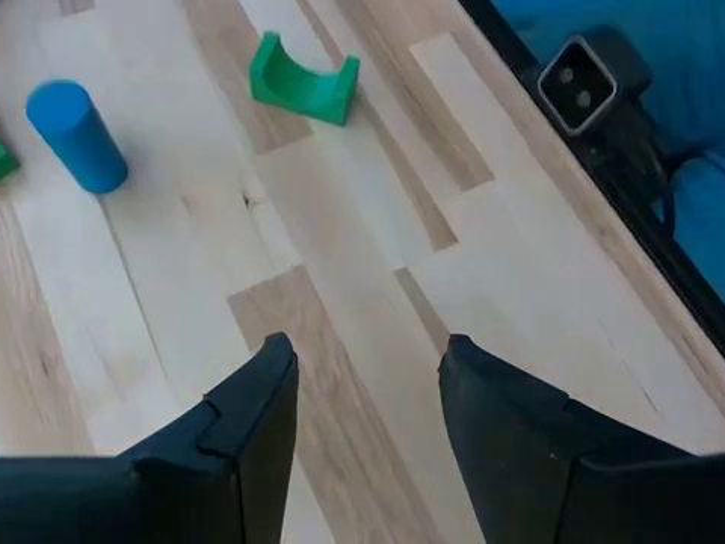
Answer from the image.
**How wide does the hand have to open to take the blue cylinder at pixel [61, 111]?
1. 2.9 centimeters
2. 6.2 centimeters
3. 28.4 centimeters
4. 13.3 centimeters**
1

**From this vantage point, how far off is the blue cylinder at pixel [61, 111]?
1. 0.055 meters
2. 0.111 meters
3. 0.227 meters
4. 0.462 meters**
3

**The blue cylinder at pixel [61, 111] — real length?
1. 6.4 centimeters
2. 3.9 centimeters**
1

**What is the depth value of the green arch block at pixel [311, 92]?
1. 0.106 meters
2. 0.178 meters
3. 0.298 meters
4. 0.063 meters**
3

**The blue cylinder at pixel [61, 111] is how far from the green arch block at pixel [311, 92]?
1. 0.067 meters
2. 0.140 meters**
2

